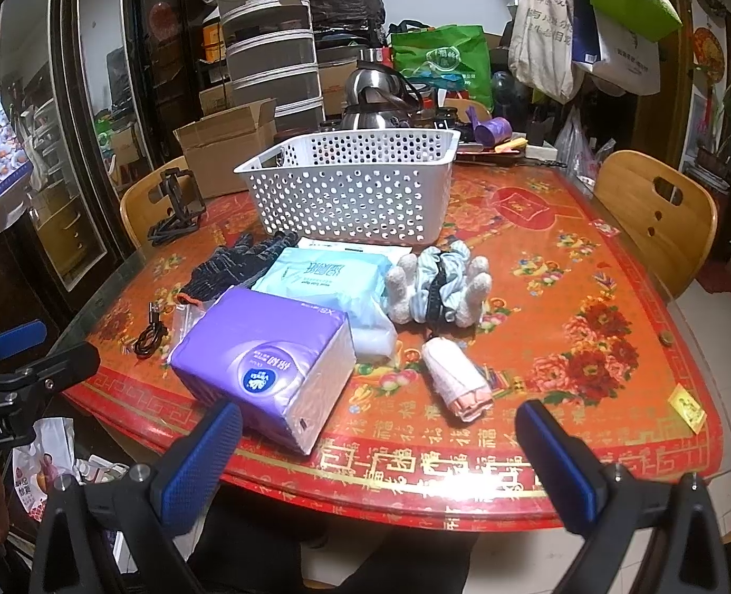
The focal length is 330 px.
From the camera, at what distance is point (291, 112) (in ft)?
2.28

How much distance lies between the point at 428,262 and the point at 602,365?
198 mm

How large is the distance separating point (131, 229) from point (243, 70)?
0.46 metres

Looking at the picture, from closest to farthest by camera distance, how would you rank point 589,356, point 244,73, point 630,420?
point 630,420 → point 589,356 → point 244,73

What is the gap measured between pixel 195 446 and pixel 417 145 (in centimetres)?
52.3

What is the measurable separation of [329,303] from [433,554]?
35.5 centimetres

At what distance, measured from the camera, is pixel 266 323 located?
0.752 ft

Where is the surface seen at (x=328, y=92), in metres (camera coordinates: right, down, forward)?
(-0.142, -0.748, 1.009)

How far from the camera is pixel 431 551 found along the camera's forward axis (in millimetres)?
328

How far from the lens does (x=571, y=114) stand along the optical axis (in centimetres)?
73.1

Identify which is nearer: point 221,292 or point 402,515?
point 402,515

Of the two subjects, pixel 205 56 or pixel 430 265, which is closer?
pixel 430 265

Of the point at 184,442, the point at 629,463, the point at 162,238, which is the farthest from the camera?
the point at 162,238

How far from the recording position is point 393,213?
37.9 centimetres

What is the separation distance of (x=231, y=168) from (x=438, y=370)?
64.6 cm

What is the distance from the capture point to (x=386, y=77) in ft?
1.75

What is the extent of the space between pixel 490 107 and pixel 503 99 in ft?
0.24

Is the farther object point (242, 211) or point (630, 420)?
point (242, 211)

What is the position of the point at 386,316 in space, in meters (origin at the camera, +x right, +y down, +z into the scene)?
(0.020, 0.018, 0.300)

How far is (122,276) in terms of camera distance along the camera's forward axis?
48.9 cm

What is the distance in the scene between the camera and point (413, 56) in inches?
39.05

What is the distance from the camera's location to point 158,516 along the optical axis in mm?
53

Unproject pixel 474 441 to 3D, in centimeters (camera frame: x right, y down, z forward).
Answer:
(8.1, 10.7, 21.4)
